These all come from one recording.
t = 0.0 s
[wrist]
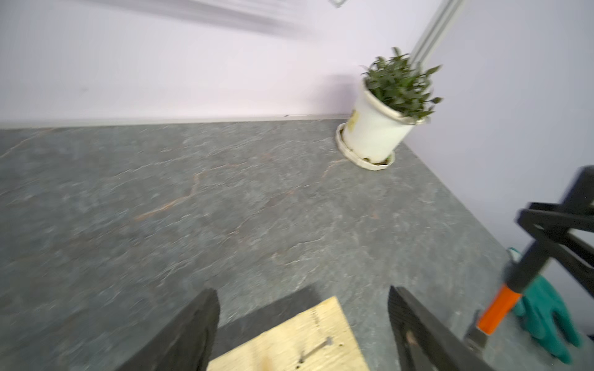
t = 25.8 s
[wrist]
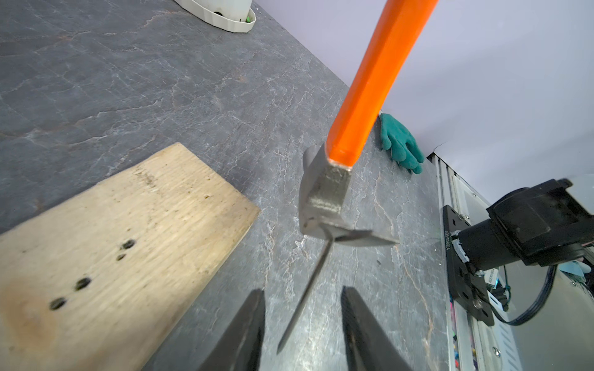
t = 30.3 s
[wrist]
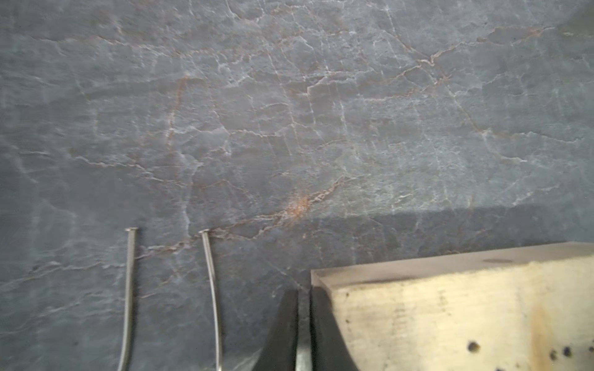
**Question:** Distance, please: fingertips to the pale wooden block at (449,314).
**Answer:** 2.8in

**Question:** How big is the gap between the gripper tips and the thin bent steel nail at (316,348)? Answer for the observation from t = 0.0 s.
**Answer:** 6.8in

